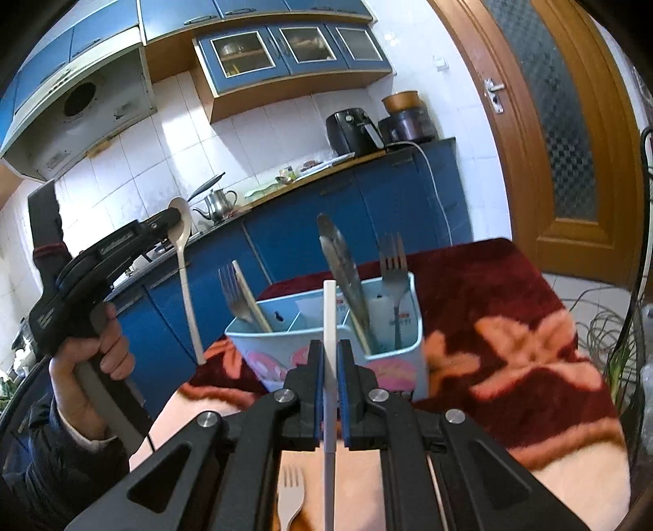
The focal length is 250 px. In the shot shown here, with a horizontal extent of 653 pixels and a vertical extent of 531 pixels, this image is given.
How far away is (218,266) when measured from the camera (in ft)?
2.418

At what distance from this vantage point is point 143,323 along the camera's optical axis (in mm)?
641

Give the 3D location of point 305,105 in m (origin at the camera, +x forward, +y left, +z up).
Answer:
(1.214, 0.128, 1.055)

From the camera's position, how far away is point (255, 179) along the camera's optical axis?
1192mm

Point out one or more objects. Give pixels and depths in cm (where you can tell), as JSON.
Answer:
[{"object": "blue utensil box", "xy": [402, 359], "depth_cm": 18.8}, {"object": "cream spoon", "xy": [182, 261]}, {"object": "white chopstick", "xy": [329, 310]}, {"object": "blanket-covered desk", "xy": [530, 359], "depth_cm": 18.4}]

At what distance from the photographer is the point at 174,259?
66.1 centimetres

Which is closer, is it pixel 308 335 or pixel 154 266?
pixel 308 335

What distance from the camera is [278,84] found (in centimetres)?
89.6

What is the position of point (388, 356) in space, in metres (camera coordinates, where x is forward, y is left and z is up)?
(0.187, -0.048, -0.057)

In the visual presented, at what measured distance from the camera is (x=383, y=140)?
1.240m

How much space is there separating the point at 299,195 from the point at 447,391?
76.1 cm

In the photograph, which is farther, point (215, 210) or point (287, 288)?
point (215, 210)

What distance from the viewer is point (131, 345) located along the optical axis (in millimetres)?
626

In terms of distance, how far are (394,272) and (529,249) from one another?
1326 millimetres

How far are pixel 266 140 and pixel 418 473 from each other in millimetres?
1433

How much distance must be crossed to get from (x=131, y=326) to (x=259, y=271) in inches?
19.17

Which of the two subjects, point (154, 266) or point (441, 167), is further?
point (441, 167)

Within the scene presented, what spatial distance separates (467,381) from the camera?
212 millimetres
